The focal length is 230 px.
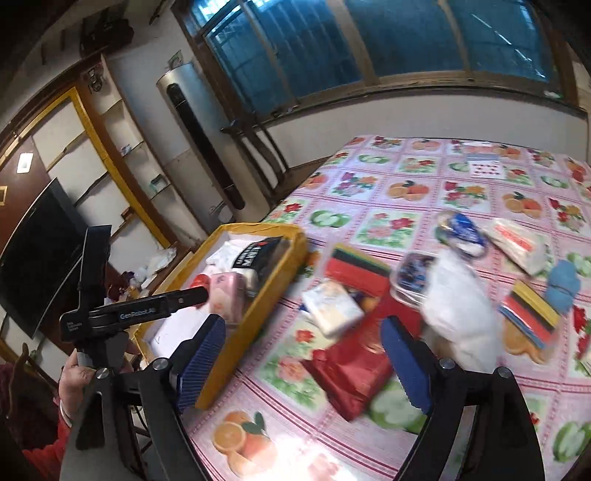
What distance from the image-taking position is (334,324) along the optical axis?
0.761 feet

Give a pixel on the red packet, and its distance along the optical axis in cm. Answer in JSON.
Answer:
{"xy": [351, 366], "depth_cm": 20.4}

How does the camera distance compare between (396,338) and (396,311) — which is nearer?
(396,338)

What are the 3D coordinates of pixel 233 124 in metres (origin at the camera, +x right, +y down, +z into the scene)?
(-0.388, -0.738, 1.100)

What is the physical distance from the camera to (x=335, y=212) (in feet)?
1.475

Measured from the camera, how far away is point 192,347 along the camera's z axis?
0.083 metres

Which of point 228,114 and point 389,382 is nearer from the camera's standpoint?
point 389,382

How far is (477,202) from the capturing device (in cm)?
31.1

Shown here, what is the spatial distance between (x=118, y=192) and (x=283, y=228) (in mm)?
1973

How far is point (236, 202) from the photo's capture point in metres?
2.027

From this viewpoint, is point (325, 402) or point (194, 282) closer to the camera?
point (325, 402)

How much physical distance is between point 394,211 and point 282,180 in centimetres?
121.2

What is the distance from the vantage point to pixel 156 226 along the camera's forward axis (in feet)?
5.738

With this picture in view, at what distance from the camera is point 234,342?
0.862 feet

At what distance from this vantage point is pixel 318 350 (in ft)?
0.838

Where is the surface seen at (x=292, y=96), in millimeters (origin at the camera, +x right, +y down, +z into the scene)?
(-70, -1264, 1504)

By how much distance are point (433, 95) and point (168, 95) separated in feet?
6.351

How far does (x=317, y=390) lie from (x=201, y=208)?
2.239m
